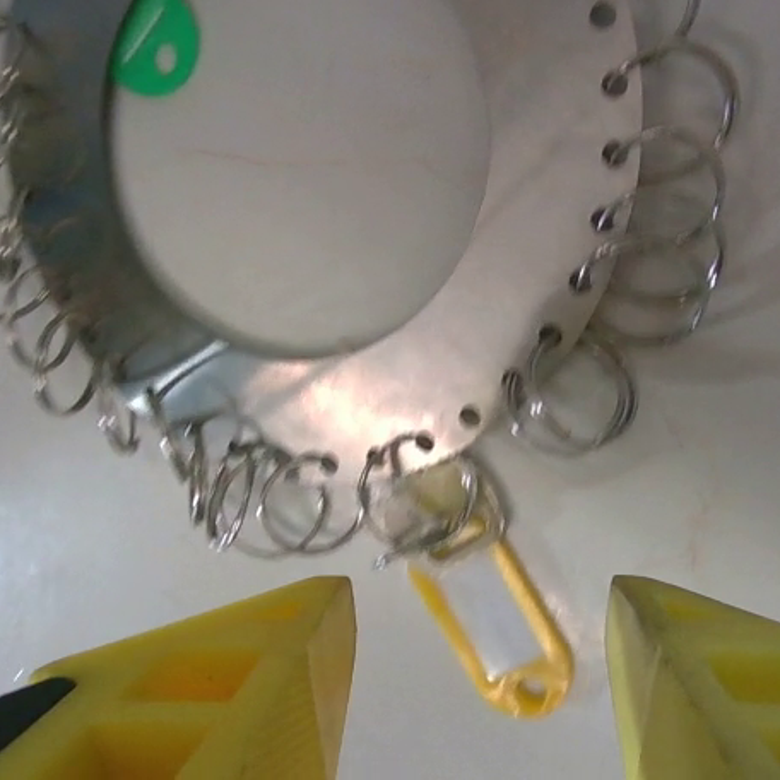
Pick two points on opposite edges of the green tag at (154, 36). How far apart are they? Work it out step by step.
Actual span: about 1.8 cm
Edge pixels: (124, 21), (197, 57)
Span in the image = sqrt((197 - 124)^2 + (57 - 21)^2) = 81 px
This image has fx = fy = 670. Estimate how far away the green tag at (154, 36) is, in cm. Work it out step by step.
Distance from the camera = focal length * actual span / span in the image = 670 * 1.8 / 81 = 14.9 cm
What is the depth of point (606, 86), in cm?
12.0
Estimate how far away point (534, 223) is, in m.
0.128
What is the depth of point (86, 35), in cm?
14.0
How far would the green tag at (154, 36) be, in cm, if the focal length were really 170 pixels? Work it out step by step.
Distance from the camera = focal length * actual span / span in the image = 170 * 1.8 / 81 = 3.8 cm
